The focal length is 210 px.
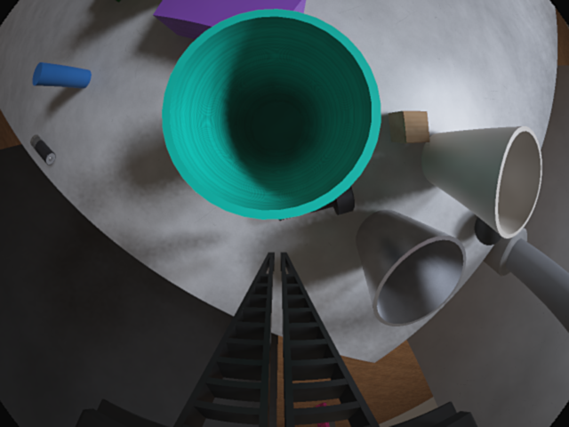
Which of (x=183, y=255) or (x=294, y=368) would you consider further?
(x=183, y=255)

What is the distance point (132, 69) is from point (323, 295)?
1.019 feet

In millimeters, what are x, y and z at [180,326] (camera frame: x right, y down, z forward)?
(-286, 310, 474)

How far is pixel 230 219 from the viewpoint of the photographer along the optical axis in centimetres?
18.8

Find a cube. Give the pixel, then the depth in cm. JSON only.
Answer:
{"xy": [409, 126], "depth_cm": 13.4}

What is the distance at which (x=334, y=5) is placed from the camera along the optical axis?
0.385 ft

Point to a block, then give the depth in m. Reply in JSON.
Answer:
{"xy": [212, 12], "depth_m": 0.088}

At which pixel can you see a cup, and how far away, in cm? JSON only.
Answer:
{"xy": [260, 103], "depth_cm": 13.9}

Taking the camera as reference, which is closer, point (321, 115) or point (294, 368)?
point (294, 368)

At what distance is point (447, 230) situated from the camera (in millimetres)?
195

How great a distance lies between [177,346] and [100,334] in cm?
20.3

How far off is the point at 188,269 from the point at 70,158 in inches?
8.27

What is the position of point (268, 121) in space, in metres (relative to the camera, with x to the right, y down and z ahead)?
(-0.012, -0.072, 0.154)

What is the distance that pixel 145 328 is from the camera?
0.40m

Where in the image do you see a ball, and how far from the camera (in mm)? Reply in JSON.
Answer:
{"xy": [485, 233], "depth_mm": 164}

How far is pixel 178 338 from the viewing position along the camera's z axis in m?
0.44

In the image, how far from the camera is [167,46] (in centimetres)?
12.8

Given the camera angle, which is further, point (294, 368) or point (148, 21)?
point (148, 21)

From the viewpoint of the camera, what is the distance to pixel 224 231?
192mm

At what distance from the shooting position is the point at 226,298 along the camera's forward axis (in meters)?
0.22

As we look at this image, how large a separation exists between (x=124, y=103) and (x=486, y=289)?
72.1cm
